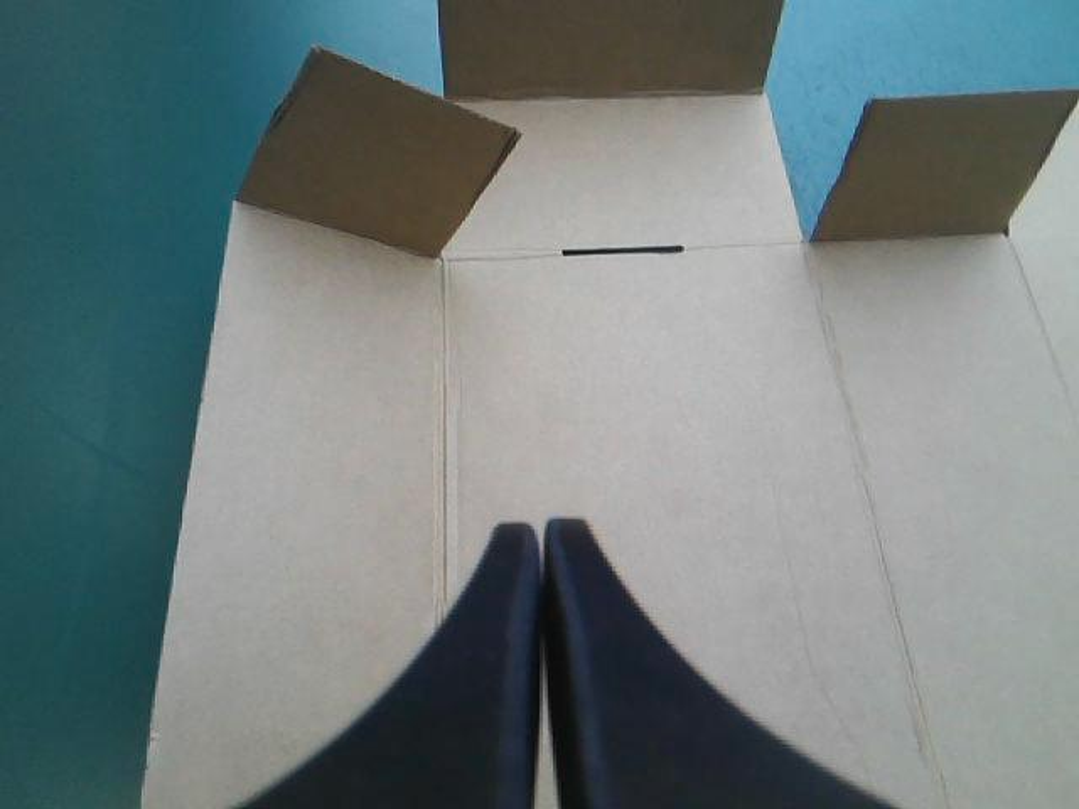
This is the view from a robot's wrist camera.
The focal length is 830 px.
Q1. will need to grip the brown board at column 368, row 155, how wide is it
A1. My estimate is 9.2 cm.

Q2. Give the depth of the brown board at column 368, row 155 relative to the camera.
A2. 36.3 cm from the camera.

